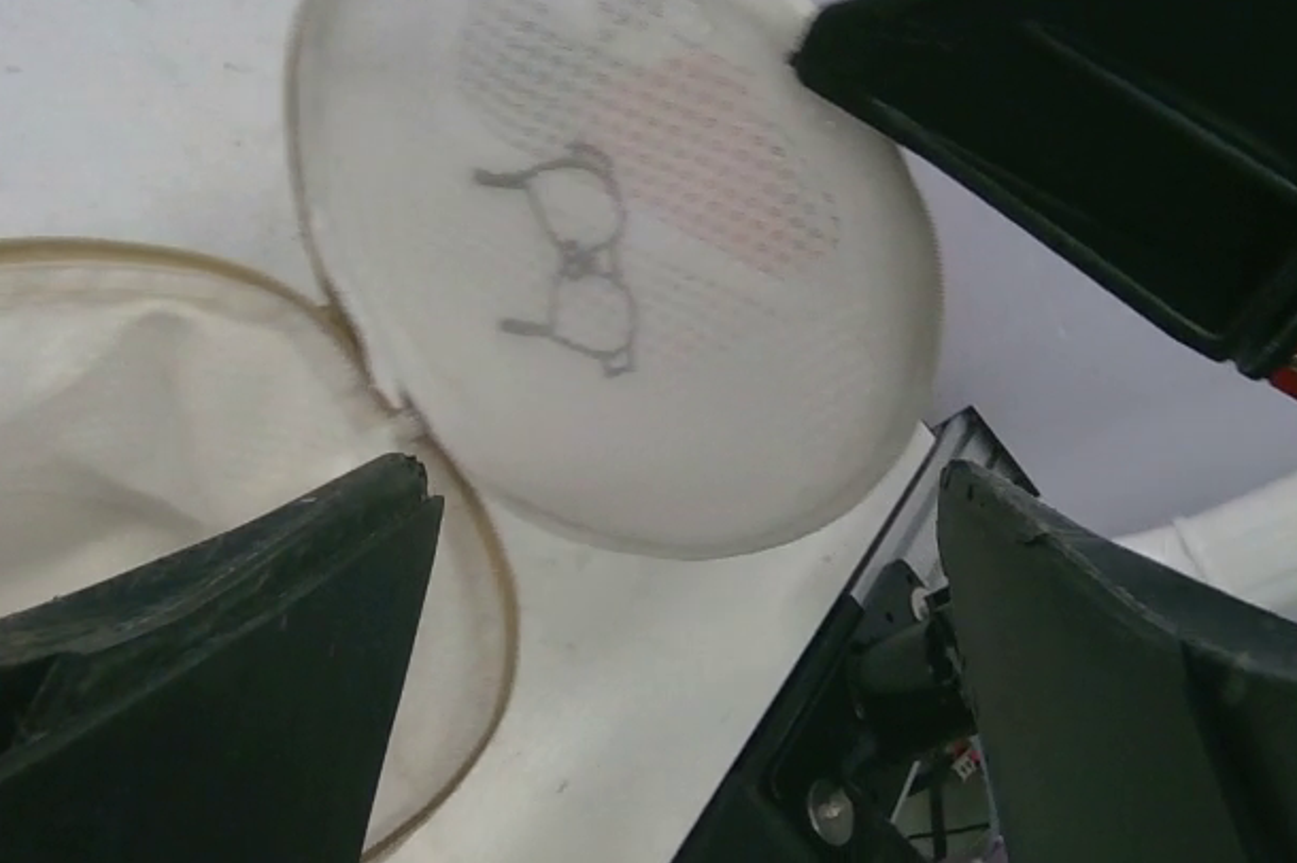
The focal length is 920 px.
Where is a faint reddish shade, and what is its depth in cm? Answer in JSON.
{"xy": [706, 173], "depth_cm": 16.4}
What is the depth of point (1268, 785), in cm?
5.8
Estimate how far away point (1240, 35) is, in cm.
12.0
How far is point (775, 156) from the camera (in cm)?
16.0
